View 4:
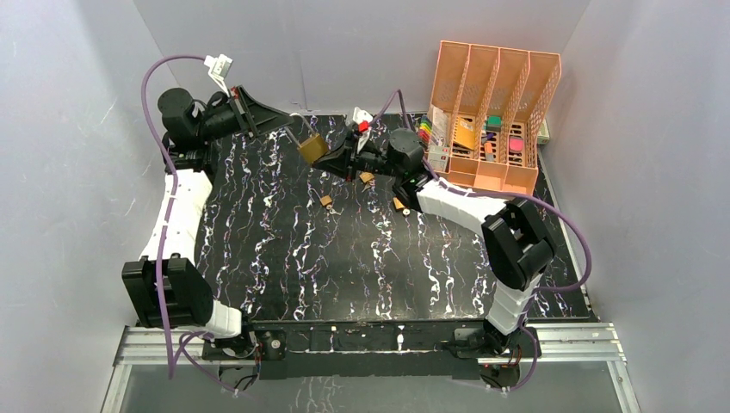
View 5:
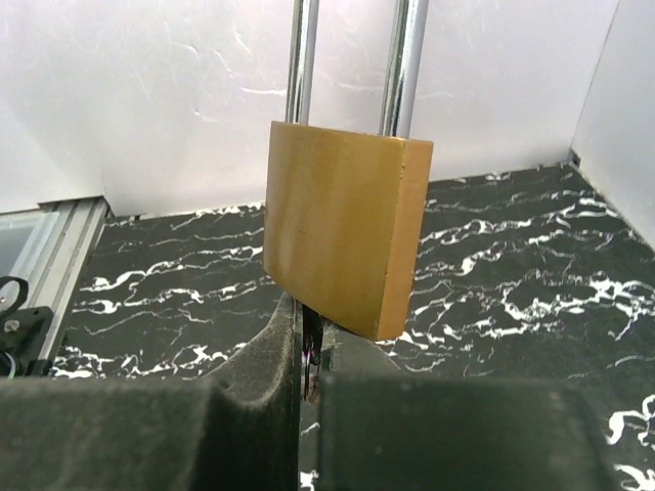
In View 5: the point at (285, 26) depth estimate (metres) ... 0.538
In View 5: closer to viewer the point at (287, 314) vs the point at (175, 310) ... point at (287, 314)
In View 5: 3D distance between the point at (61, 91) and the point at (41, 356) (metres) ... 0.322
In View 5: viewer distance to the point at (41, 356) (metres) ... 0.476
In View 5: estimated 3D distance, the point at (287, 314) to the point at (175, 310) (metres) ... 0.428
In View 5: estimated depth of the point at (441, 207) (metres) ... 0.615
